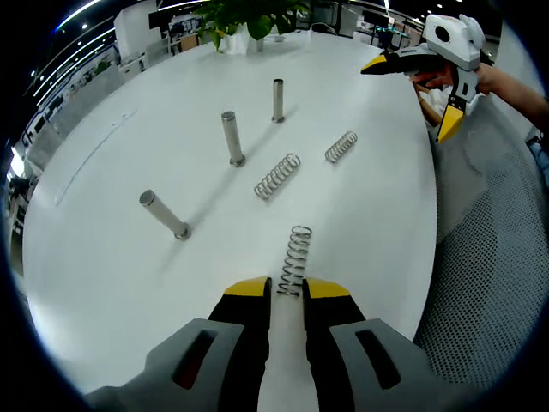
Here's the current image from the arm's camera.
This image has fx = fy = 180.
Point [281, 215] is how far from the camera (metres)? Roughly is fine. roughly 0.16m
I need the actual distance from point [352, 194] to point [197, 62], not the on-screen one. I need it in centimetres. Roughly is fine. roughly 69cm
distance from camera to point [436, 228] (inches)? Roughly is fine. roughly 6in
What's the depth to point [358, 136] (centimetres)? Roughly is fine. roughly 22cm
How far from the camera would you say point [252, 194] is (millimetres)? roughly 166mm
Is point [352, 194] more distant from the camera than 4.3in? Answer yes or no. yes
